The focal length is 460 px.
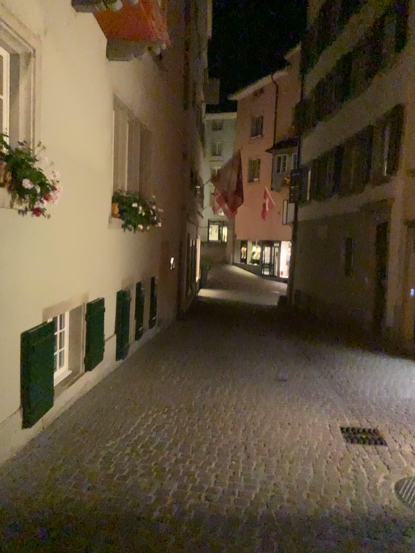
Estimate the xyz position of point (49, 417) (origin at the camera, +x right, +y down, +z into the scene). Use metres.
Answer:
(-1.51, 1.41, 4.45)

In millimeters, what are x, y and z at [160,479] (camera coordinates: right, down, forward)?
(-345, 1548, 3424)

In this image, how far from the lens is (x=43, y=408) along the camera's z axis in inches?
167

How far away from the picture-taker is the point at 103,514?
293cm

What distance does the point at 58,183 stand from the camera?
449cm

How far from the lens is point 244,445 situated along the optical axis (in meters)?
4.17

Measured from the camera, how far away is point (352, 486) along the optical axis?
11.6 ft

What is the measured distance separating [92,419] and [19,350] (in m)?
1.24

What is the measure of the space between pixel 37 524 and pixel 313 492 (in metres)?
1.90

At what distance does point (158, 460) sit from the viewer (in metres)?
3.74

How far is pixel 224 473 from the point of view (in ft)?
11.8

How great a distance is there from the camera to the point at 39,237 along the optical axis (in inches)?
159

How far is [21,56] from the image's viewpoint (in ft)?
12.5

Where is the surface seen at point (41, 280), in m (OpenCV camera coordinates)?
(-1.48, 0.09, 4.14)

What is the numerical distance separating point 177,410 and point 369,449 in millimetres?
1952

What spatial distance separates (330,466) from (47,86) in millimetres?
4034
